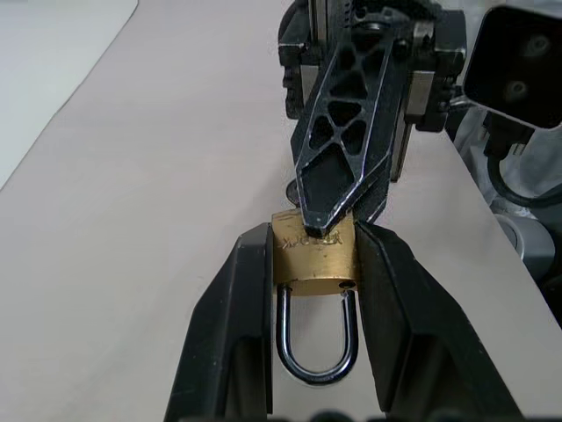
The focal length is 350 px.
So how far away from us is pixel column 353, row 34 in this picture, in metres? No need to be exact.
0.11 metres
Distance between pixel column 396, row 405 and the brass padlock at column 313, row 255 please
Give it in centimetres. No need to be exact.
4 centimetres
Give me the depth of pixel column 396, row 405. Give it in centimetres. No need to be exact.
7 centimetres
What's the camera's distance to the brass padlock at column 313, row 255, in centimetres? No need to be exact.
9 centimetres
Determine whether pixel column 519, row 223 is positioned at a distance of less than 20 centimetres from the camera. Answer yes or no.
no
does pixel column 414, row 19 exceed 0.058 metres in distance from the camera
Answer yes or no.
yes
